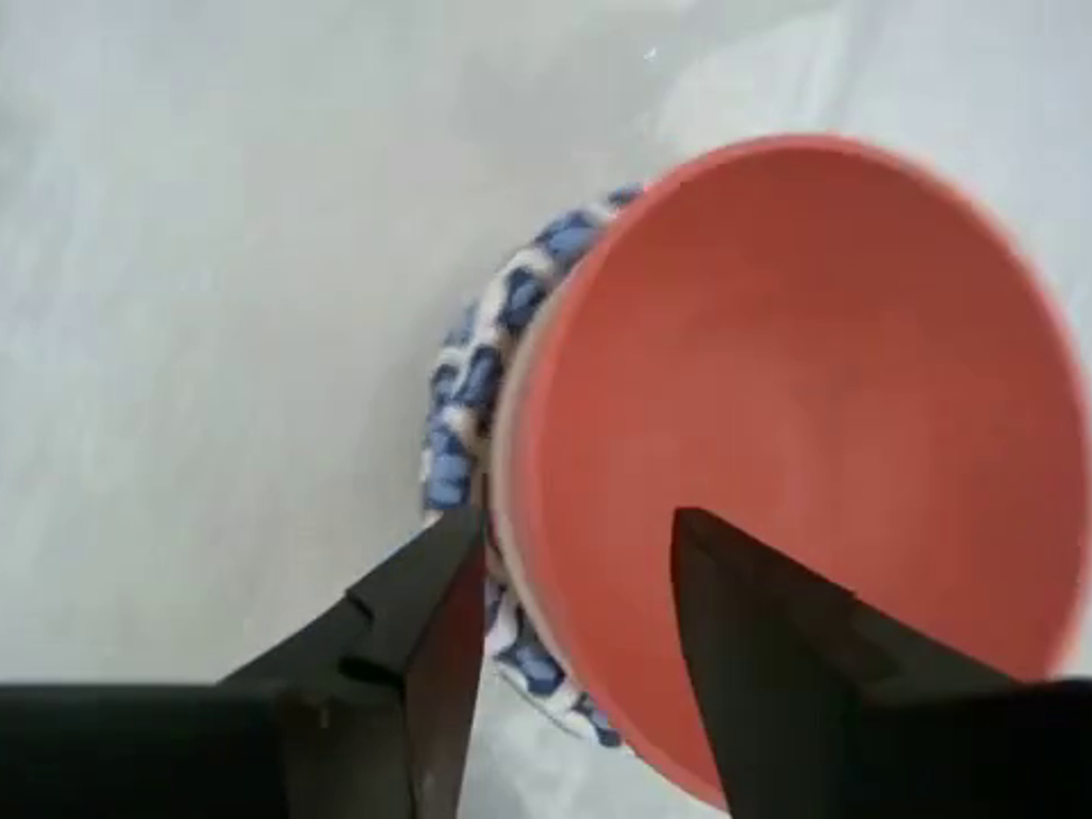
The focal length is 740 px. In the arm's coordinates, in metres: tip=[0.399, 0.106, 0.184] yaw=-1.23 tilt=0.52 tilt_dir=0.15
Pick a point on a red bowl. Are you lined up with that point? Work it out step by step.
Red bowl: pixel (804, 376)
Spot straight below the gripper: (488, 530)
Error right in the picture ≈ 0.100 m
Error up in the picture ≈ 0.051 m
Picture right, in the arm's axes = (cos(yaw), sin(yaw)) = (cos(-1.23), sin(-1.23)) = (0.334, -0.942)
Picture up, in the arm's axes = (-sin(yaw), cos(yaw)) = (0.942, 0.334)
Move = error right × picture right + error up × picture up = 0.100 × (0.334, -0.942) + 0.051 × (0.942, 0.334) = (0.081, -0.077) m
New position = tip + move = (0.399, 0.106) + (0.081, -0.077) = (0.480, 0.029) m
Distance to move = √(0.081² + (-0.077)²) = 0.112 m
Lined up (within 0.02 m)? 0.112 ≥ 0.02, so no
